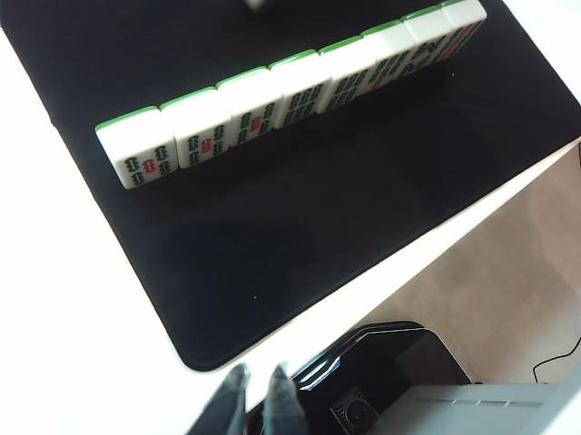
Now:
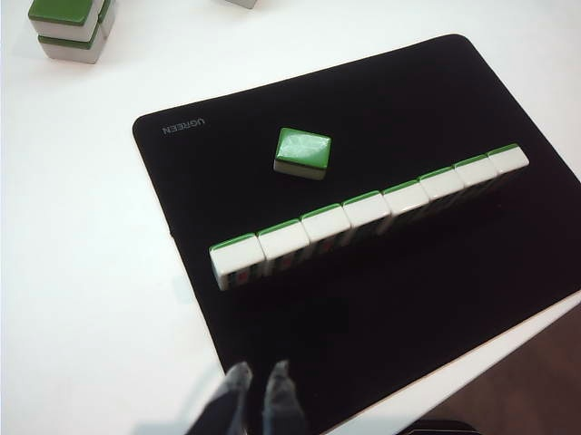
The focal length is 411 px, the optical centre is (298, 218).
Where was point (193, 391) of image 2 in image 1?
[103, 309]
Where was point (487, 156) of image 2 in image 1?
[441, 7]
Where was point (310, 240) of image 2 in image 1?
[231, 114]
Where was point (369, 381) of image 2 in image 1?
[314, 277]
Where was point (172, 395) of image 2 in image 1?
[75, 316]
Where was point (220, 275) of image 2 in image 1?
[114, 162]
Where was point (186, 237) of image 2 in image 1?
[72, 126]
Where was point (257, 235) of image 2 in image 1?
[160, 108]
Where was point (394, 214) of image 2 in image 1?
[334, 79]
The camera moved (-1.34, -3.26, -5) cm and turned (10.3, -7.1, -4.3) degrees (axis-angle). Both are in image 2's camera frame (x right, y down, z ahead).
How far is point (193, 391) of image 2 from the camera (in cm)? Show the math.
Match in image 1: (103, 309)
Lens distortion: small
Corrected for the turn = (103, 309) rotated by (-10.3, 7.1, 4.3) degrees = (145, 370)
Parallax in x = 145 - 193 = -48 px
Pixels from centre = 145 - 298 = -153 px
Depth = (focal length * move right - pixels from centre * move ahead) / parallax = (411 * (-1.34) - (-153) * (-5)) / (-48) = (-550.74 - 765) / (-48) = -1315.74 / (-48) = 27.4 cm
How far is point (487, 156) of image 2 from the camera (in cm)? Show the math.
Match in image 1: (441, 7)
Lens distortion: small
Corrected for the turn = (441, 7) rotated by (-10.3, 7.1, 4.3) degrees = (501, 98)
Parallax in y = 98 - 156 = -58 px
Pixels from centre = 98 - 218 = -120 px
Depth = (focal length * move down - pixels from centre * move ahead) / parallax = (411 * (-3.26) - (-120) * (-5)) / (-58) = (-1339.86 - 600) / (-58) = -1939.86 / (-58) = 33.4 cm
